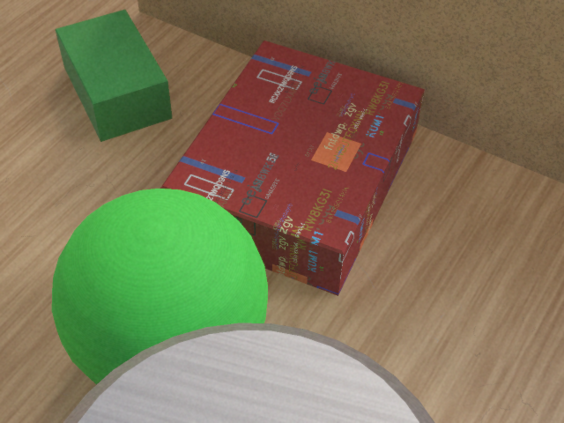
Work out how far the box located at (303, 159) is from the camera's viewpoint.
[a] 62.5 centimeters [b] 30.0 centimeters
b
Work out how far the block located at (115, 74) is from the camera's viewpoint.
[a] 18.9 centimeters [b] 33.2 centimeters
b
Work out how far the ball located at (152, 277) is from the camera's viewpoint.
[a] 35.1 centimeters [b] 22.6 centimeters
b
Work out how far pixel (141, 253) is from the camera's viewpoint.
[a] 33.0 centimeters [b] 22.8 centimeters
b
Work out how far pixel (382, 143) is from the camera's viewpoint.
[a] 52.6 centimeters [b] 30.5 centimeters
b
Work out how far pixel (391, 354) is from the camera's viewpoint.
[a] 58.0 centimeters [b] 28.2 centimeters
b
